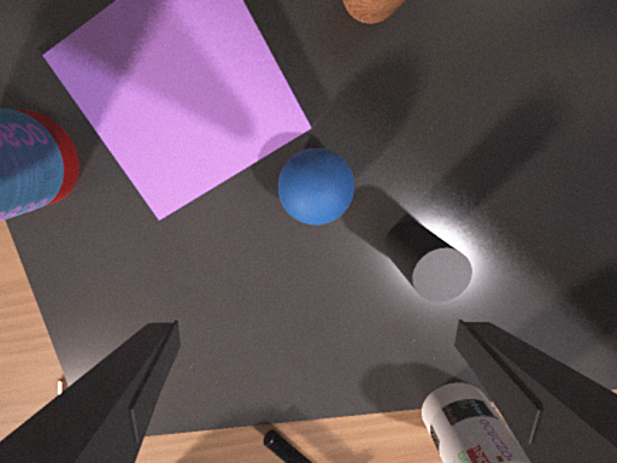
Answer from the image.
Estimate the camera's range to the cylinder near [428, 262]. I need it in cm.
17.0
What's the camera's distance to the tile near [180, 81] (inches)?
6.8
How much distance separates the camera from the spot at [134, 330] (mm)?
222
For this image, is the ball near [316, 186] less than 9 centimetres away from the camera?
Nope.
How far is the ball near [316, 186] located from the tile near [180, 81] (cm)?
9.0
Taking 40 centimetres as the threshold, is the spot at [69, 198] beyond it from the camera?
Nope.
